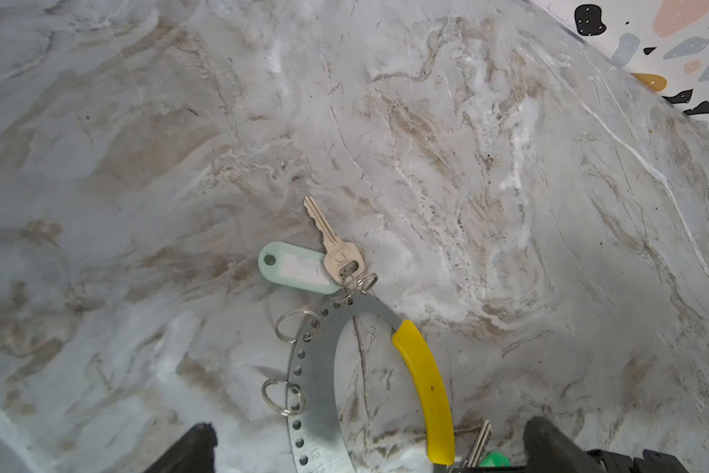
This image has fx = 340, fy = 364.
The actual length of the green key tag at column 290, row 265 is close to 4.0 centimetres.
